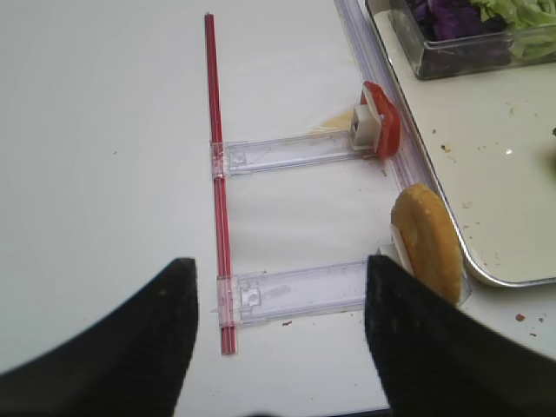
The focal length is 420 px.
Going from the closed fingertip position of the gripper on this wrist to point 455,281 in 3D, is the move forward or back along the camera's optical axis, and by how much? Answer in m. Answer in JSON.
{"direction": "forward", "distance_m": 0.127}

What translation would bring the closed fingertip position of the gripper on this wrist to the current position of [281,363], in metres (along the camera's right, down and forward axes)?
(0.001, 0.098, 0.186)

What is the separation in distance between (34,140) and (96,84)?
3.53 inches

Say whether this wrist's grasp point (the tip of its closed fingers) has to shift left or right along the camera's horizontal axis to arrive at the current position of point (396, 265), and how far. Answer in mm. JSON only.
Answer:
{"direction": "right", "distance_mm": 29}

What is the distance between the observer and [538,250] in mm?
340

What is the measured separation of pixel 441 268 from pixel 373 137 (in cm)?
16.1

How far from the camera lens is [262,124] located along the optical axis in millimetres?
429

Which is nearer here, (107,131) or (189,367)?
(189,367)

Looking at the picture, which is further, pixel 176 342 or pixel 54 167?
pixel 54 167

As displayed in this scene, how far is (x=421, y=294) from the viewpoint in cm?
9.3

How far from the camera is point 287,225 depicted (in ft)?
1.200

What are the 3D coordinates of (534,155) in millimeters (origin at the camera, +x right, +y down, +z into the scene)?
(232, -30, 389)

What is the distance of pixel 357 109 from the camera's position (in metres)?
0.377

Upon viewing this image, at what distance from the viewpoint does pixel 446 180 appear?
38.1 cm

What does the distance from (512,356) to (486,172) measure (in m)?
0.350

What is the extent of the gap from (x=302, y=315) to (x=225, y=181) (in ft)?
0.467

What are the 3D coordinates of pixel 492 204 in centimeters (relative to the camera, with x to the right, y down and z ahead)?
(18.1, 1.4, 36.5)

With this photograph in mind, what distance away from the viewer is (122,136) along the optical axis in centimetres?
43.0

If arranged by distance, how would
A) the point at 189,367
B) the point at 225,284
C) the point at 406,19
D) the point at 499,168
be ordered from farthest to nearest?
1. the point at 406,19
2. the point at 499,168
3. the point at 225,284
4. the point at 189,367

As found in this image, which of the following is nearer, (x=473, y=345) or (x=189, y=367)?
(x=473, y=345)

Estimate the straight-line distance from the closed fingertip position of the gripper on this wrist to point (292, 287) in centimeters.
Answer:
22.1

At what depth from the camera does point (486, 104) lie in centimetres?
42.5

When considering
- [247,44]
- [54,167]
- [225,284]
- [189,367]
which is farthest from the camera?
[247,44]

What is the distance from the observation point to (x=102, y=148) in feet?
1.387

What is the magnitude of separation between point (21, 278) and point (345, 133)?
1.023 ft

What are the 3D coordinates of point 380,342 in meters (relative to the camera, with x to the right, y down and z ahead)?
(0.025, 0.038, 0.105)

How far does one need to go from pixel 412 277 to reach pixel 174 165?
0.336 metres
